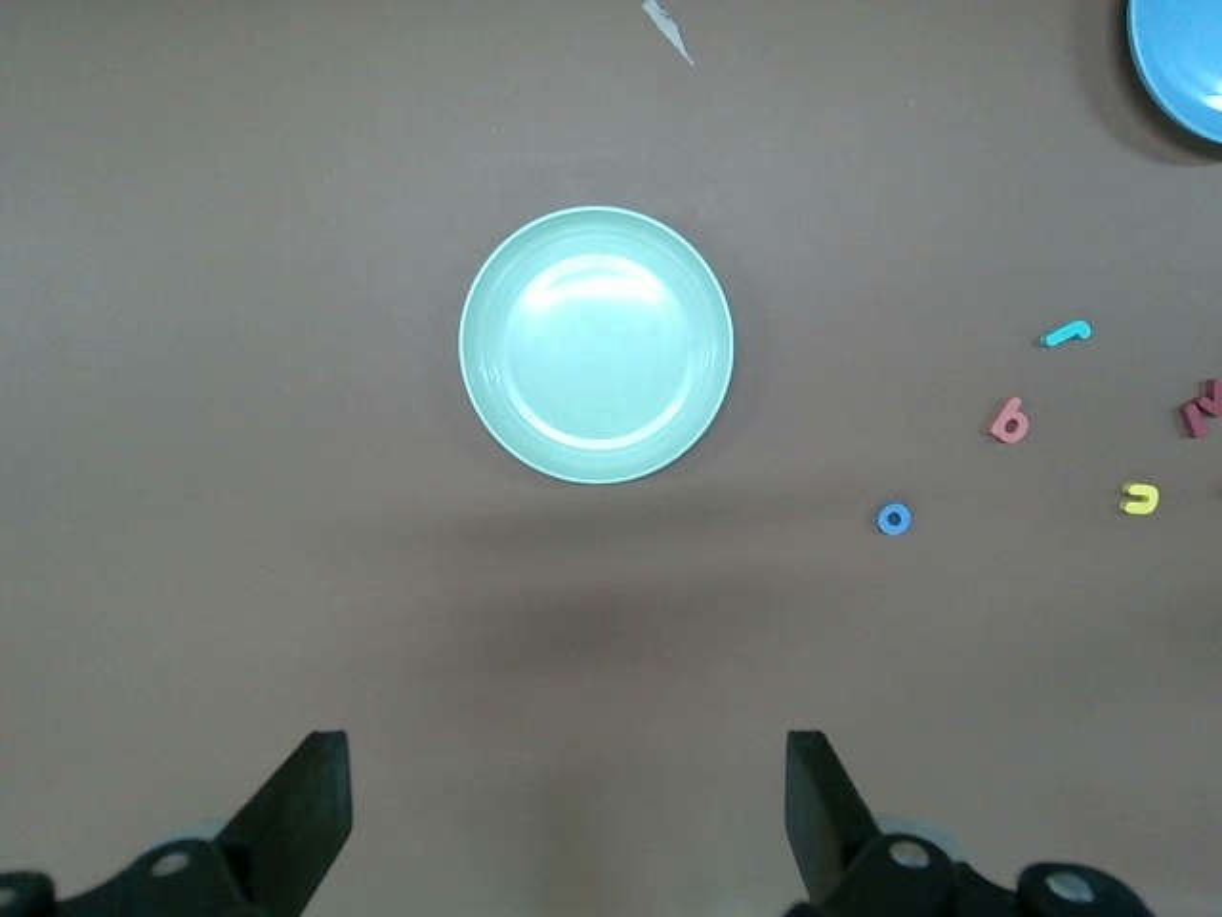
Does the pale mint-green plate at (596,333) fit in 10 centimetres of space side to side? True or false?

False.

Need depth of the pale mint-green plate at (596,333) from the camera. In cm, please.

Approximately 54.4 centimetres.

